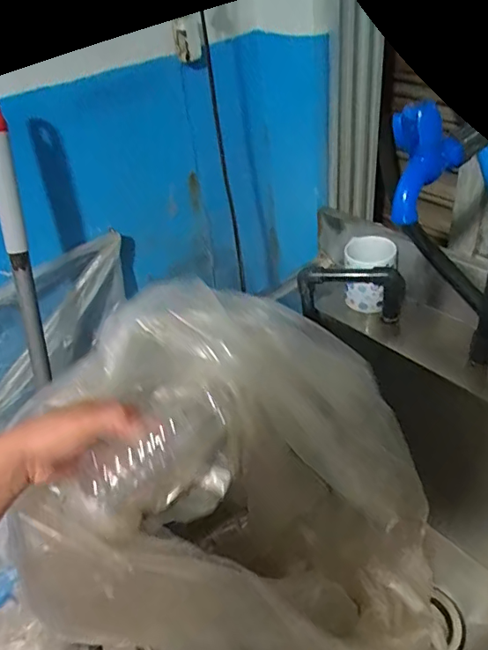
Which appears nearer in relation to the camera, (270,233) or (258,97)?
(258,97)

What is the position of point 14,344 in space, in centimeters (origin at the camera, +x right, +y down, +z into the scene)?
(-38.8, 3.4, 87.4)

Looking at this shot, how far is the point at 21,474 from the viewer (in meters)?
0.414

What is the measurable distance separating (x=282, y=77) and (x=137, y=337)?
0.719m

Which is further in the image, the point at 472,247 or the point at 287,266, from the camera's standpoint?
the point at 287,266

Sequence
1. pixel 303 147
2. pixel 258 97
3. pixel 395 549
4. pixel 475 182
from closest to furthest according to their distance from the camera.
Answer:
pixel 395 549 → pixel 475 182 → pixel 258 97 → pixel 303 147

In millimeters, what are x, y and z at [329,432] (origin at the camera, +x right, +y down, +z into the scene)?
(94, 119, 572)

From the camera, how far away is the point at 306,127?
1.062 meters

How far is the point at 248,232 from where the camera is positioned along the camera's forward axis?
108.4 cm

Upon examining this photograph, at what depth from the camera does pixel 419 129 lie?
1.257 ft

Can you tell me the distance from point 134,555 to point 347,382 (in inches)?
10.90

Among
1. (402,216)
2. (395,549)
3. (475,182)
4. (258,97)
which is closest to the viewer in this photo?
(402,216)

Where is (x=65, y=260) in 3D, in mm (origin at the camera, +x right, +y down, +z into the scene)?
(-299, -109, 868)

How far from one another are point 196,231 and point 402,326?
16.37 inches

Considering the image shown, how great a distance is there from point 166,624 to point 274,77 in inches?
35.48

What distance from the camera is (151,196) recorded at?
0.922m

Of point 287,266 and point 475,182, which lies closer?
point 475,182

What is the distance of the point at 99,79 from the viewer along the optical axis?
2.647ft

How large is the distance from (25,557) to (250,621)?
210 mm

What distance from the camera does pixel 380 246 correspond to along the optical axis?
2.721 feet

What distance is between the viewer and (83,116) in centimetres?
77.6

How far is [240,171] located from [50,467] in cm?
71.6

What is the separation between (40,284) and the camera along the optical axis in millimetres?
855
